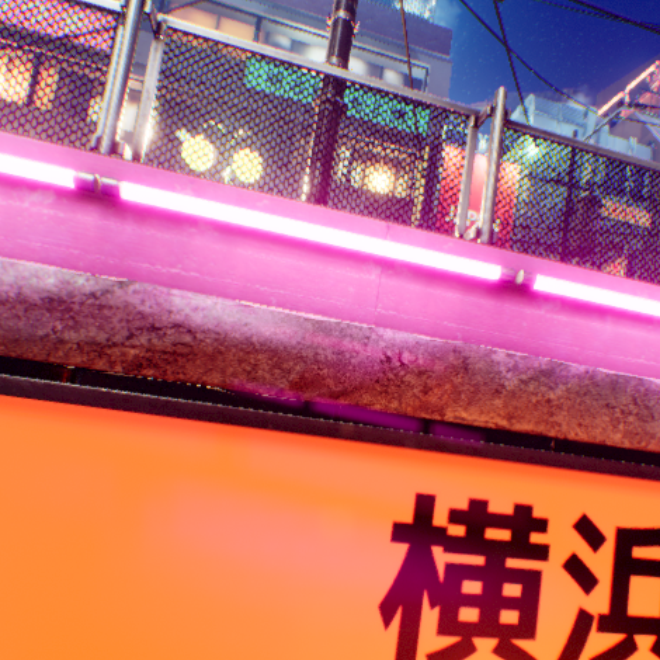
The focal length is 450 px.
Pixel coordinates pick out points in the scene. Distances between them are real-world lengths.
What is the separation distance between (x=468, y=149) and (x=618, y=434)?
2.36 meters

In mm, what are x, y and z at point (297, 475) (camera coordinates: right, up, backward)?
(-148, -673, -2013)

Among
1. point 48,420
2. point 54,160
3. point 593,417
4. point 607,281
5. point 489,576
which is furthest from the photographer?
point 607,281

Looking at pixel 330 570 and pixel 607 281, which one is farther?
pixel 607 281

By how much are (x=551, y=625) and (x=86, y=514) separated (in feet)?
7.41

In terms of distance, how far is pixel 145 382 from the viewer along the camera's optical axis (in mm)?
2087

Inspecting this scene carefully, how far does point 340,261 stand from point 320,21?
1527 centimetres

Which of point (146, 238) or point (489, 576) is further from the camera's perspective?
point (146, 238)

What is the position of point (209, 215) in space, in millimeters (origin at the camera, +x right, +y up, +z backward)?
(-613, 576, -2433)

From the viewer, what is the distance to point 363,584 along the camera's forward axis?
197 cm

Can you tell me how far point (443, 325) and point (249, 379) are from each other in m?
1.32

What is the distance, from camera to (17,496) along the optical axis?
1834 millimetres

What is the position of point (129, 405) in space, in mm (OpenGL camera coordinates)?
(-855, -332, -1957)

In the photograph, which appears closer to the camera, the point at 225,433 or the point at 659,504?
the point at 225,433

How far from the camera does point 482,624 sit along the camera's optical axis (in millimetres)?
2025

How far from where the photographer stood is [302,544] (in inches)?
77.3

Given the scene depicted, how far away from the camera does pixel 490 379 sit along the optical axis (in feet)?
7.14

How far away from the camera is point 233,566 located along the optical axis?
1.91 metres

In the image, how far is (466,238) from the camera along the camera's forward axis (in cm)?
332

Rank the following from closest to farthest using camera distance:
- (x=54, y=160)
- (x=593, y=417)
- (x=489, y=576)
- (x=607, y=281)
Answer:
(x=489, y=576), (x=593, y=417), (x=54, y=160), (x=607, y=281)

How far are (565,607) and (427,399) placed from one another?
1.30 meters

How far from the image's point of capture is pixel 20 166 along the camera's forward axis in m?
2.31

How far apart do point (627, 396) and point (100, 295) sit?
2.60 meters
